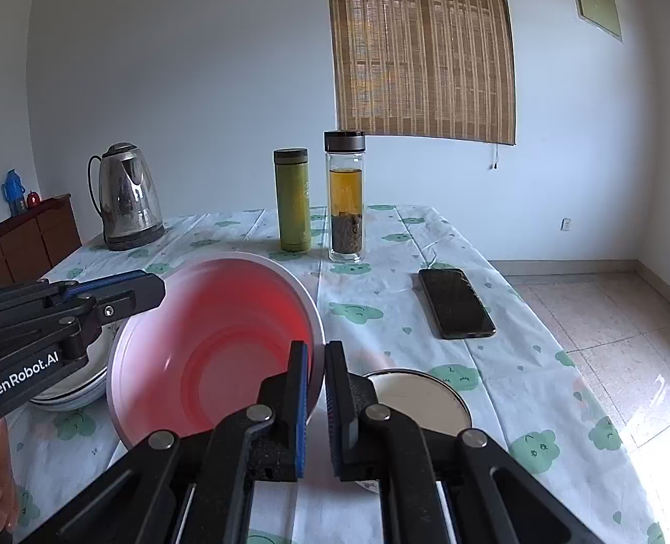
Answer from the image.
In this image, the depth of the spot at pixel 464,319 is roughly 37.7 cm.
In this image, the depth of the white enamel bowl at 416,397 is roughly 24.3 cm.
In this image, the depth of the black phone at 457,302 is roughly 41.0 cm.
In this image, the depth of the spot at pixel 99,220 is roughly 193.6 cm.
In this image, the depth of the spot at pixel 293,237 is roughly 57.6 cm.
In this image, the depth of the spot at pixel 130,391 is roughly 12.8 cm.
